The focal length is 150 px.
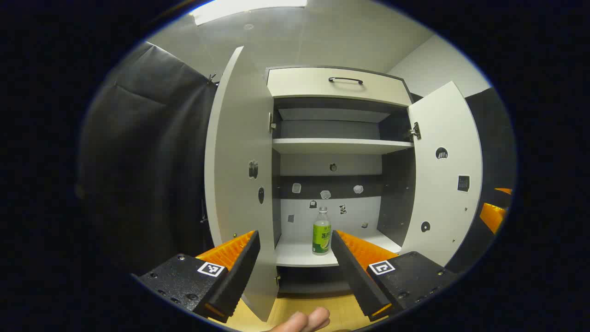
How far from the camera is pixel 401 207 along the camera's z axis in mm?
431

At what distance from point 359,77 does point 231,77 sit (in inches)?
17.48

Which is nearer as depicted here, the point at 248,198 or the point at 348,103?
the point at 248,198

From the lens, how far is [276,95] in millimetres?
393

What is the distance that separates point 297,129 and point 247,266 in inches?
24.44

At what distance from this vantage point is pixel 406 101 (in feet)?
1.217

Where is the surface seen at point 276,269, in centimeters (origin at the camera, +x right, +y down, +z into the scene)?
(-5.7, 36.9, 36.3)

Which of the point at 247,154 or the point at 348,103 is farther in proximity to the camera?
the point at 348,103

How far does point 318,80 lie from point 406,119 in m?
0.343

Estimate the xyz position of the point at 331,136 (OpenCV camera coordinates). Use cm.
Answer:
(16.4, -16.1, 63.6)

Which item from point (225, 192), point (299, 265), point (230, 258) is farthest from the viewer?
point (299, 265)

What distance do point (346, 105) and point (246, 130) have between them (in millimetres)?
381

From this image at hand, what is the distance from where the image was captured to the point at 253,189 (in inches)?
9.74

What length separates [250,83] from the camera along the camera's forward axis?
0.216 meters

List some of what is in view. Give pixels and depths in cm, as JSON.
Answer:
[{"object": "cabinet", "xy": [339, 184], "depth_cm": 62.0}, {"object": "slim curved dark handle", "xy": [345, 80], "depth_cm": 38.4}, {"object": "lowest shelf", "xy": [299, 253], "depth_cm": 44.7}]

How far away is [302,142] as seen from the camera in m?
0.402

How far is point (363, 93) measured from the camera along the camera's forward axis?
380 millimetres

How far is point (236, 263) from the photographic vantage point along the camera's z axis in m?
0.080
